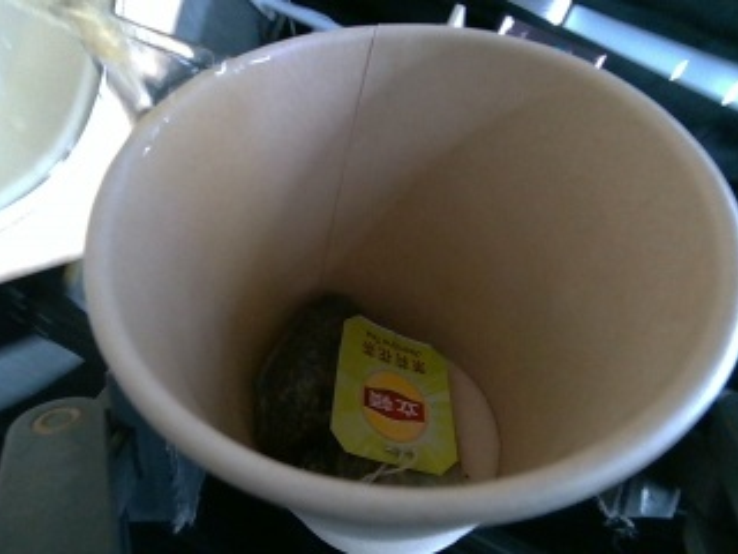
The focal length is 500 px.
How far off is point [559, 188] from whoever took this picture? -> approximately 9.0 centimeters
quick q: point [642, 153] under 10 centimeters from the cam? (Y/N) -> Y
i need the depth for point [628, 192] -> approximately 7.9 centimeters
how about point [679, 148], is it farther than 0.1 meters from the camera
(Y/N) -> N
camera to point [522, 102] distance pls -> approximately 8.8 centimeters
